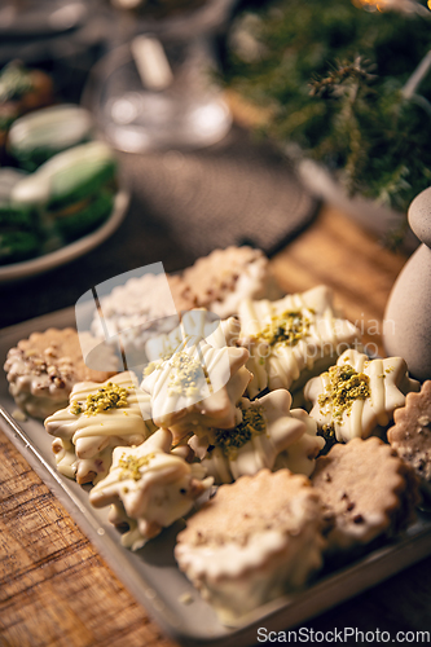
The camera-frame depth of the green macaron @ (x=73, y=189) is 16.6 inches.
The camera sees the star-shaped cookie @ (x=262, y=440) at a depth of 10.9 inches.
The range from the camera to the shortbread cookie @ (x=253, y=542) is 9.9 inches.
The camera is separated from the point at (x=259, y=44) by 19.8 inches.
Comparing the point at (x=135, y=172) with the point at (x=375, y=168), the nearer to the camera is the point at (x=375, y=168).
